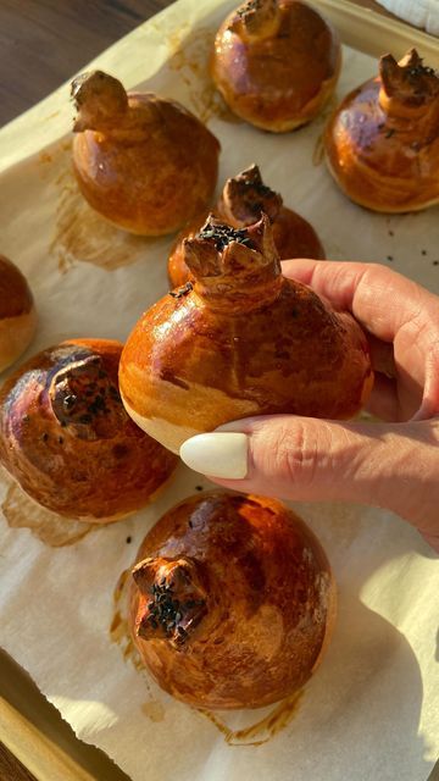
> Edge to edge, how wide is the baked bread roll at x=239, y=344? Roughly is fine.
A gripper closing on the baked bread roll at x=239, y=344 needs an opening of about 8 centimeters.
